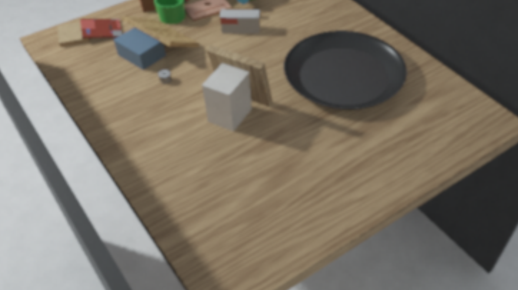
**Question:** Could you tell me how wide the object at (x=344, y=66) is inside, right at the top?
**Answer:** Approximately 26.7cm

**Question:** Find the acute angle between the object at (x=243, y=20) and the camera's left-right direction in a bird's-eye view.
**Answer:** Approximately 3 degrees

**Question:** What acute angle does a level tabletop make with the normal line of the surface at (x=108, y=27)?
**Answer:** Approximately 80 degrees

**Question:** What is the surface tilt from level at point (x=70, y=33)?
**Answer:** Approximately 1 degree

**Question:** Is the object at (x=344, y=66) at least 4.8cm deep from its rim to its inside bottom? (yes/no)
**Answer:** No

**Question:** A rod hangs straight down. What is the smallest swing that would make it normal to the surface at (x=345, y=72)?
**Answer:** Approximately 0 degrees

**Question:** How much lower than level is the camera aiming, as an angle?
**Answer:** Approximately 46 degrees

